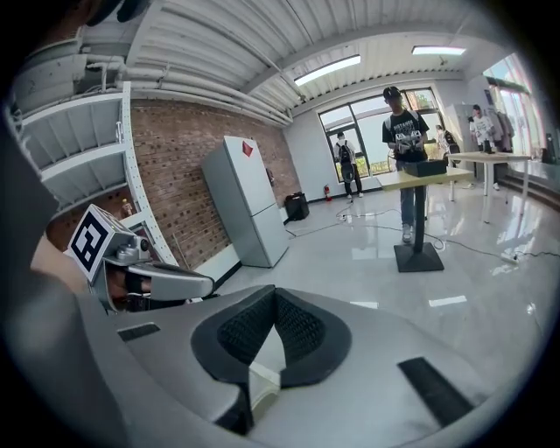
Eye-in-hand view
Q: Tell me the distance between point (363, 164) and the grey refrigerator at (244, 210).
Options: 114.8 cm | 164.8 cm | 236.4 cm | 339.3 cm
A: 339.3 cm
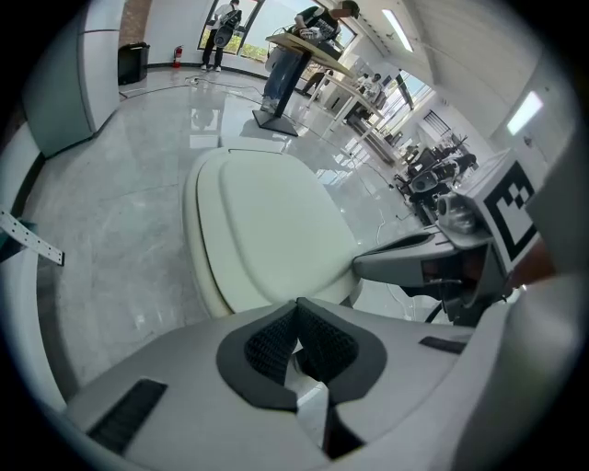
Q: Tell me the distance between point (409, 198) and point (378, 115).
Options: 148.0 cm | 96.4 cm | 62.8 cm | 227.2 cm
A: 148.0 cm
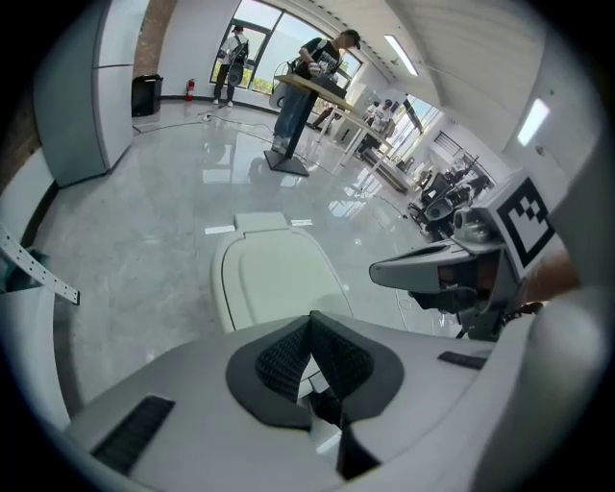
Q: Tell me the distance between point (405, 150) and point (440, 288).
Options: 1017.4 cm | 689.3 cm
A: 689.3 cm
